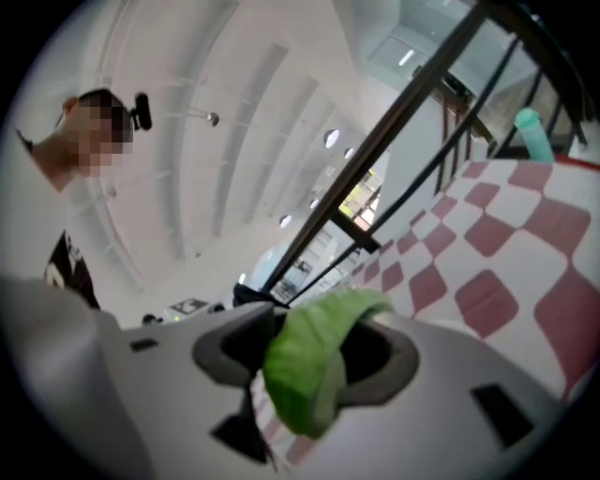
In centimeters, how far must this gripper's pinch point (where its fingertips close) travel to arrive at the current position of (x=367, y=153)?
52.6

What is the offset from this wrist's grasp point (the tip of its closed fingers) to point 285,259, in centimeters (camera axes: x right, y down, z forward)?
(-9.9, 8.1, 74.0)

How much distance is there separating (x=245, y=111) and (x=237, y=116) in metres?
0.234

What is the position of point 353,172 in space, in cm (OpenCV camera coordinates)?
(18.7, -23.9, 47.6)

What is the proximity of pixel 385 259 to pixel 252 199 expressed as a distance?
568.2cm

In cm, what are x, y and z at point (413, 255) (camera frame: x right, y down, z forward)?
(26.9, 4.4, 29.1)

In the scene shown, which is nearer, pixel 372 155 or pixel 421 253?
pixel 421 253

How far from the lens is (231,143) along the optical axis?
113.22 inches

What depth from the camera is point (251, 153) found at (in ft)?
11.821

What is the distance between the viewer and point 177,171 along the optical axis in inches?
78.68

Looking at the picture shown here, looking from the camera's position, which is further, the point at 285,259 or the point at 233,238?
the point at 233,238

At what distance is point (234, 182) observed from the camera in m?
3.836

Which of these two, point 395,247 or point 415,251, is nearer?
point 415,251

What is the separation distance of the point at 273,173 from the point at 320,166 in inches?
127.49

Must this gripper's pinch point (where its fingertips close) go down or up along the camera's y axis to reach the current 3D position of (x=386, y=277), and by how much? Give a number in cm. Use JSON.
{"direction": "down", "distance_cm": 5.4}

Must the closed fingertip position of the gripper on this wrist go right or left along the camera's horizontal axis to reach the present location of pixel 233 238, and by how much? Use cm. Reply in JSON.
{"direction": "left", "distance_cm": 280.2}

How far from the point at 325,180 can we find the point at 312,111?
3.805 meters

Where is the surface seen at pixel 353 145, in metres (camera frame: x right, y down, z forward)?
(2.507, -4.507, 6.051)

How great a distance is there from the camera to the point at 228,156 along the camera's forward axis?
121.62 inches

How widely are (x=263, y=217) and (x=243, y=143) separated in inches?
152.70

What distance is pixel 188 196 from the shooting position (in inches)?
108.87

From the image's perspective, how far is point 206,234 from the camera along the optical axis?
447.6 cm

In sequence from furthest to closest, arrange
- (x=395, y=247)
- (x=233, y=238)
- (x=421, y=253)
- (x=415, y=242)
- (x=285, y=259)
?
1. (x=233, y=238)
2. (x=285, y=259)
3. (x=395, y=247)
4. (x=415, y=242)
5. (x=421, y=253)

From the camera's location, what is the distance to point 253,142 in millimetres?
3326

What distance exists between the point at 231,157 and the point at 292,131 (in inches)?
84.21

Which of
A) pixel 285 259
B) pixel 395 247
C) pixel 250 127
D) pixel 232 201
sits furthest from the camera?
pixel 232 201

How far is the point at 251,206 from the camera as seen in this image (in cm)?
566.8
